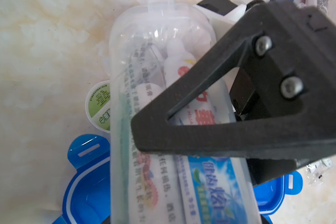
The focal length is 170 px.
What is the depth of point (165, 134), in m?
0.066
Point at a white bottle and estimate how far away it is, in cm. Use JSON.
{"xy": [174, 60], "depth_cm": 9.0}
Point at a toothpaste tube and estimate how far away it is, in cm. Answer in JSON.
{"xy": [216, 194], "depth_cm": 6.6}
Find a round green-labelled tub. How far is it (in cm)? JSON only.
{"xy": [99, 107], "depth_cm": 16.0}
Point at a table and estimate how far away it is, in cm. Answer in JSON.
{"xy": [3, 75], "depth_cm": 13.7}
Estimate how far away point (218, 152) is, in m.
0.062
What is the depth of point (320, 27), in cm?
7.7
